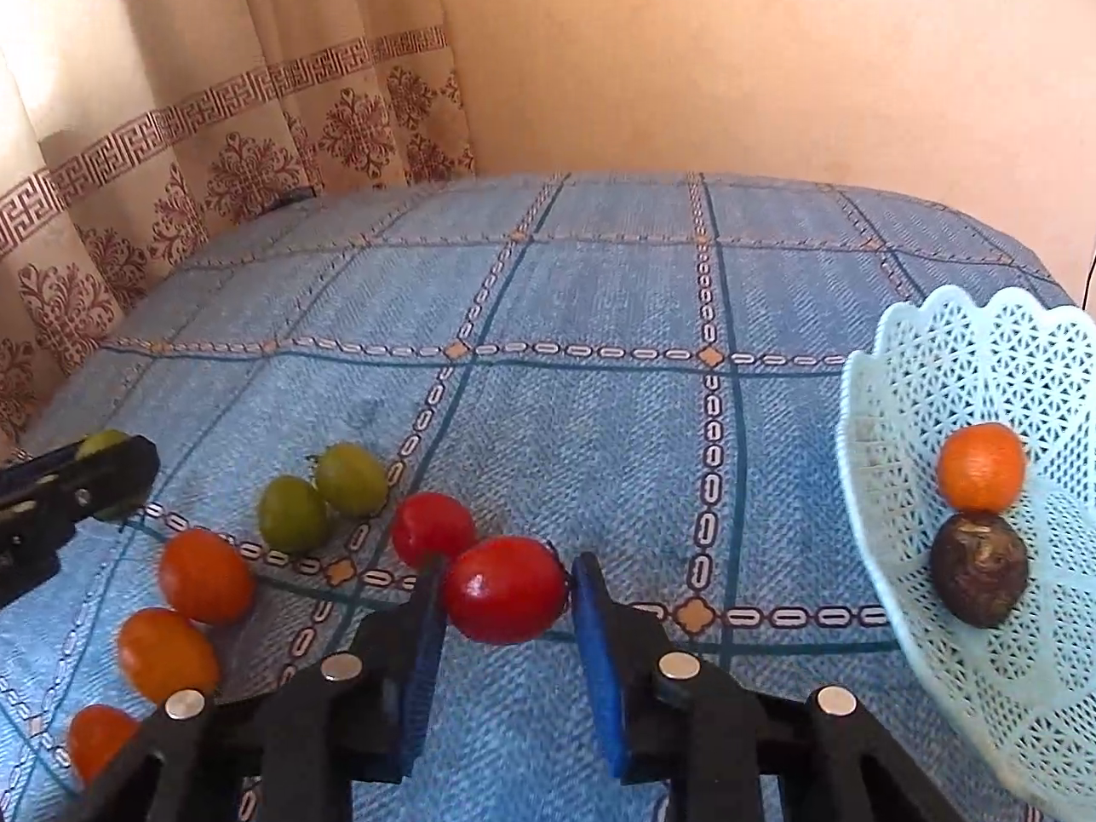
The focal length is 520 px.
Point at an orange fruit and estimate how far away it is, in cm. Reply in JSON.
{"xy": [205, 577], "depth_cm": 16.0}
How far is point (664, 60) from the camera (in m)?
0.761
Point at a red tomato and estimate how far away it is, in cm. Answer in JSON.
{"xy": [503, 589], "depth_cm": 10.8}
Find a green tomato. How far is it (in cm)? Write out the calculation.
Position in the image: (347, 474)
Edges: (325, 453), (381, 509)
Apparent size = sqrt((381 - 325)^2 + (509 - 453)^2) = 79 px
Actual size ≈ 3.1 cm
Depth = focal length * actual size / apparent size = 520 * 3.1 / 79 = 20.4 cm
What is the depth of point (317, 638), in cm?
16.7
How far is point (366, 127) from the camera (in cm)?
65.2
